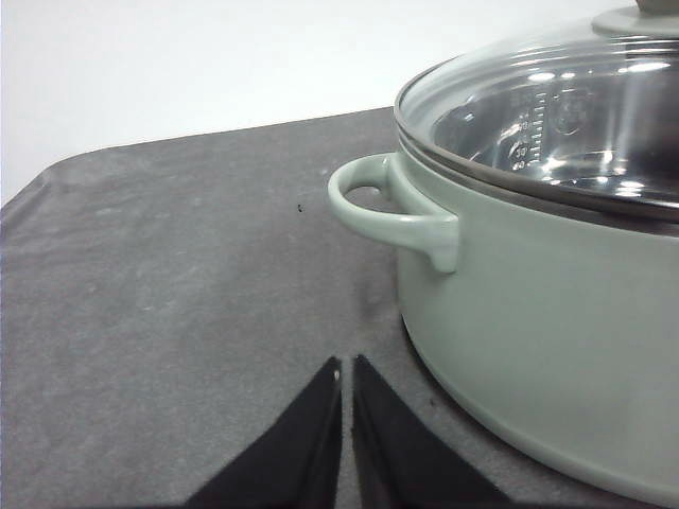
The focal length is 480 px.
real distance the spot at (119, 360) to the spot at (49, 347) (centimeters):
6.1
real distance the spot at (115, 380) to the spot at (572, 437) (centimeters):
26.1
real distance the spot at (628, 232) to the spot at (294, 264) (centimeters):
28.6
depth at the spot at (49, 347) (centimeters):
33.7
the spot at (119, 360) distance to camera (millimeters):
319
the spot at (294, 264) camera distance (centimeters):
39.1
